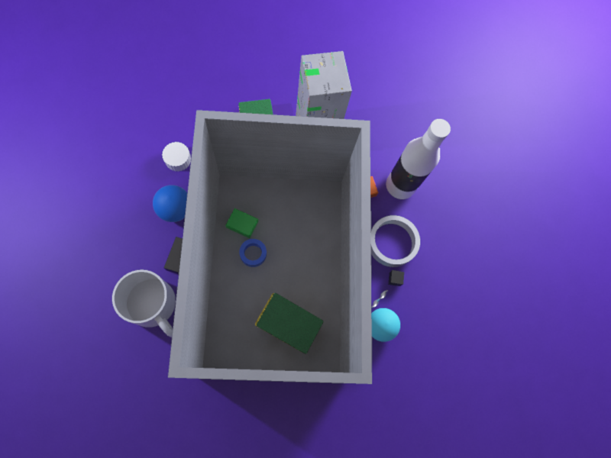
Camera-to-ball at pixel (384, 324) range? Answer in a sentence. The ball at pixel (384, 324) lies at roughly 32.0 inches from the camera.
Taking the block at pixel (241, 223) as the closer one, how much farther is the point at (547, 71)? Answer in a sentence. Subtracting the depth of the block at pixel (241, 223) from that of the point at (547, 71) gives 6.5 inches.
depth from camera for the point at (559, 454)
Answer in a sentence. Measured from the camera, the point at (559, 454) is 32.6 inches away.
